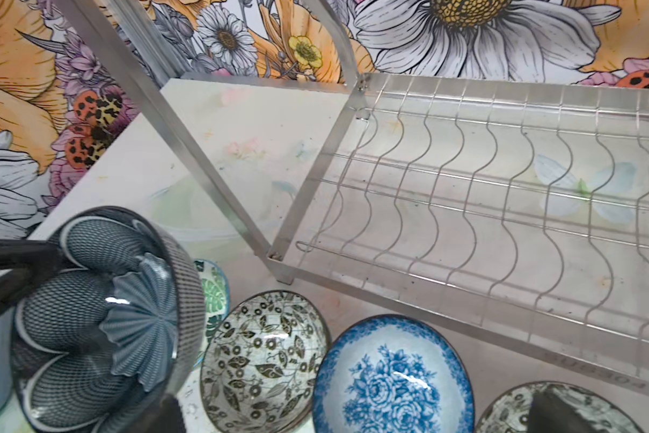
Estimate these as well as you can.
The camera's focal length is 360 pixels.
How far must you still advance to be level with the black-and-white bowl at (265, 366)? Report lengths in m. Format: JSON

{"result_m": 0.191}

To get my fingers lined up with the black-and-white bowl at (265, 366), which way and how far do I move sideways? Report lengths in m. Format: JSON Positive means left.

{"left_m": 0.086}

